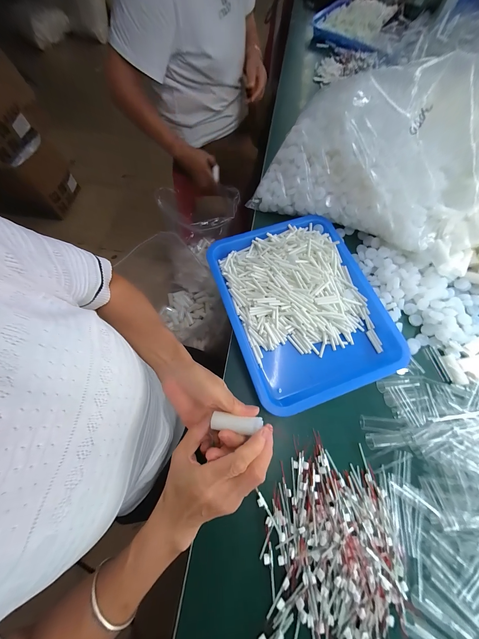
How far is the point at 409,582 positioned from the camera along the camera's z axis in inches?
11.36

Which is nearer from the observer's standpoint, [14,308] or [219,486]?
[14,308]

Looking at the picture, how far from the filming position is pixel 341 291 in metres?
0.419

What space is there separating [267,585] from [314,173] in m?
0.645

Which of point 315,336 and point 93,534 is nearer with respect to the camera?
point 93,534

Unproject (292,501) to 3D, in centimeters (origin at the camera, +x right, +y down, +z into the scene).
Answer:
(7.4, 25.2, 31.3)

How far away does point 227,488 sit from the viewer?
0.224 meters

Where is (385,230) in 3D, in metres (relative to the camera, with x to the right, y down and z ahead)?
(0.276, -0.168, 0.429)

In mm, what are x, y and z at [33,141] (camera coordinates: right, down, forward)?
(-1022, -886, 1123)

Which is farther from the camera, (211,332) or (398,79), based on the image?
(211,332)

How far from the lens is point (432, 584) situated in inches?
11.18

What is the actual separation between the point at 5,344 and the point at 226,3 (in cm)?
94.8

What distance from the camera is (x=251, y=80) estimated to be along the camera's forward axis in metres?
0.653

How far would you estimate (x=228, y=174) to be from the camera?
93.6cm

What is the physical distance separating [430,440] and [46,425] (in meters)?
0.472

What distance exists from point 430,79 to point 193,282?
32.34 inches

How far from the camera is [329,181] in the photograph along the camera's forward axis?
16.73 inches

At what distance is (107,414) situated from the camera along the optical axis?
9.40 inches

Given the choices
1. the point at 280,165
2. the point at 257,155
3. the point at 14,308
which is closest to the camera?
the point at 14,308

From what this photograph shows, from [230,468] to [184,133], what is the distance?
95.1cm

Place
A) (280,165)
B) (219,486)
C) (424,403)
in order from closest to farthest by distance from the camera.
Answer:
(219,486) < (424,403) < (280,165)

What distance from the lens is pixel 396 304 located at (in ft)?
1.382

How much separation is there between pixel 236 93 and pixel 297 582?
115.8 cm
